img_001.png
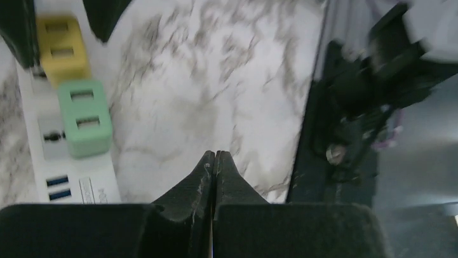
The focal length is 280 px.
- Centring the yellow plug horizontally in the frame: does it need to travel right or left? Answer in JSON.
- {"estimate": "right"}
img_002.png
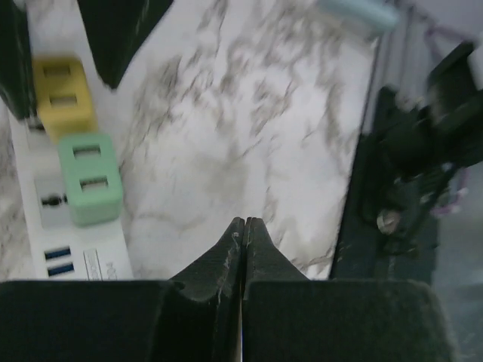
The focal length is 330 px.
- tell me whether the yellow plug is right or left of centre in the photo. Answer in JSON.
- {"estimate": "left"}
